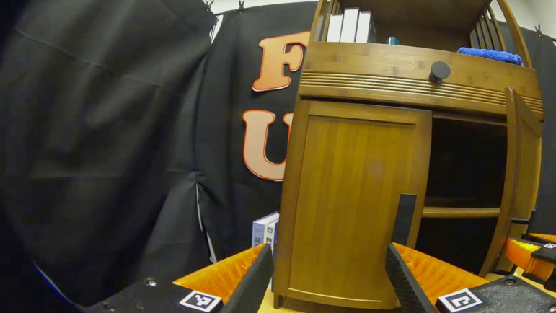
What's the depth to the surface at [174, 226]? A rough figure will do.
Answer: approx. 95 cm
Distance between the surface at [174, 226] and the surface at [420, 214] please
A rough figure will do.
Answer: approx. 97 cm
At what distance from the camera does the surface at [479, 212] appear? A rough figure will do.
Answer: approx. 33 cm
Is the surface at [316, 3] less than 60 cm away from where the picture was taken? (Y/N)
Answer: N
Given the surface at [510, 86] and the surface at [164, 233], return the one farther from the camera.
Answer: the surface at [164, 233]
